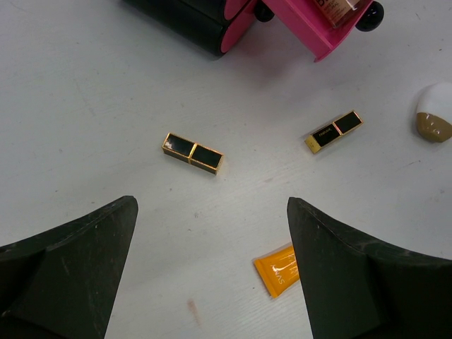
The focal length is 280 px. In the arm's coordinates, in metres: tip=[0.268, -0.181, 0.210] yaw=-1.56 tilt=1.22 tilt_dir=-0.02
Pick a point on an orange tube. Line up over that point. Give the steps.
Orange tube: pixel (277, 271)
Spot straight below the gripper: (202, 238)
Offset right in the image: about 0.086 m
Offset up in the image: about -0.036 m
Image right, in the arm's axes = (cos(yaw), sin(yaw)) = (cos(-1.56), sin(-1.56)) = (0.011, -1.000)
Image up, in the arm's axes = (-sin(yaw), cos(yaw)) = (1.000, 0.011)
Move = offset right * image right + offset up * image up = 0.086 * (0.011, -1.000) + (-0.036) * (1.000, 0.011) = (-0.035, -0.086) m
Target = tip + move = (0.268, -0.181) + (-0.035, -0.086) = (0.233, -0.267) m
Length of the move = sqrt((-0.035)^2 + (-0.086)^2) = 0.093 m
Lined up before the move (within 0.02 m)? 0.093 >= 0.02, so no
